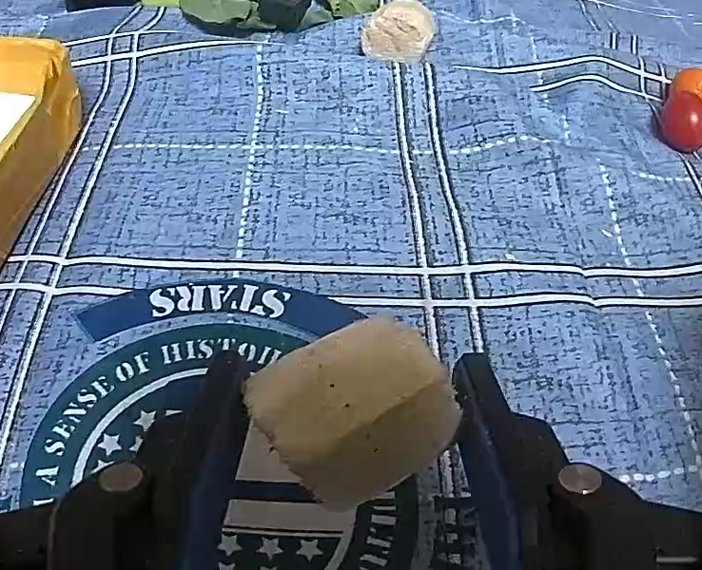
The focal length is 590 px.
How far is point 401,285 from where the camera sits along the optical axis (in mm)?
213

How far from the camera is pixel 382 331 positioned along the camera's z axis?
10.7cm

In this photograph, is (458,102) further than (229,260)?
Yes

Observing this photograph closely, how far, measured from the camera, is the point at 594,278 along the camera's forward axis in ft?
0.710

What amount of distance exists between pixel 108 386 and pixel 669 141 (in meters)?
0.283

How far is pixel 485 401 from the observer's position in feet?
0.340

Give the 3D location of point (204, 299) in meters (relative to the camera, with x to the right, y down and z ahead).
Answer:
(-0.052, 0.006, 0.205)

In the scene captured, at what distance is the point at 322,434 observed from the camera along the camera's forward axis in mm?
98

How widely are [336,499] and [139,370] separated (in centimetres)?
10.7

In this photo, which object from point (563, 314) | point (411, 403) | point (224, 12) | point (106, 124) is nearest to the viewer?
point (411, 403)

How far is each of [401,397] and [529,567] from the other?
0.126ft

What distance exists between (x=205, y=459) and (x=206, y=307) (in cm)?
12.0

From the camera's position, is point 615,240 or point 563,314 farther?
point 615,240

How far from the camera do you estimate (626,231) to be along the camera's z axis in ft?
0.760

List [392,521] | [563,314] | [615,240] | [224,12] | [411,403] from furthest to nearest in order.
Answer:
1. [224,12]
2. [615,240]
3. [563,314]
4. [392,521]
5. [411,403]

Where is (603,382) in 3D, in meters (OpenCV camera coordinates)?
(0.086, 0.035, 0.187)

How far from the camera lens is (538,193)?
24.5 cm

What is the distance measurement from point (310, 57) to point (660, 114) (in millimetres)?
197

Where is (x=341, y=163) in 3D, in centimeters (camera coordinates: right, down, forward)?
(-0.4, -5.3, 25.2)

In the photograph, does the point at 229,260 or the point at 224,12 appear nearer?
the point at 229,260

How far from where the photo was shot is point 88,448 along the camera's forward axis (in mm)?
165

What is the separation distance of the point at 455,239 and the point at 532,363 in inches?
2.34

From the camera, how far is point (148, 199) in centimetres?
23.5
